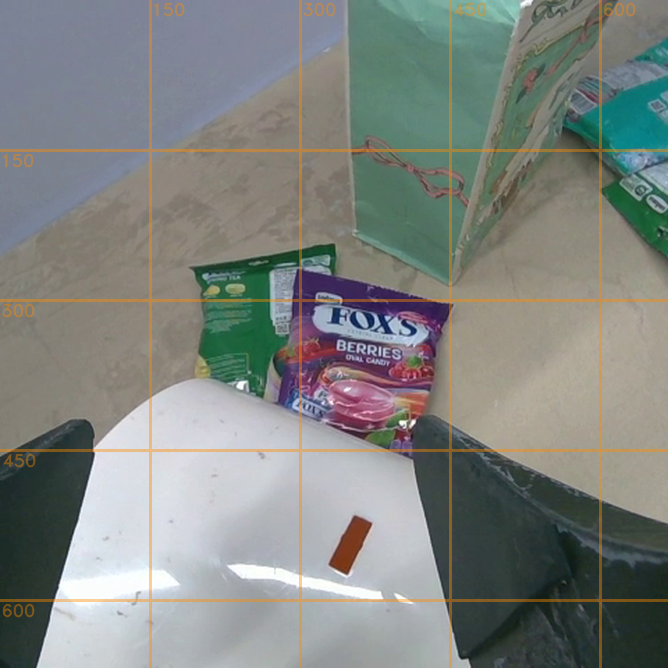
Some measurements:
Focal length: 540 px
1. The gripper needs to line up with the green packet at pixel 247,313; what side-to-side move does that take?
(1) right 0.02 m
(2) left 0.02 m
(2)
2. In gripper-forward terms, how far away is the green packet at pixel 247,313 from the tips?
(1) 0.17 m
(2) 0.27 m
(2)
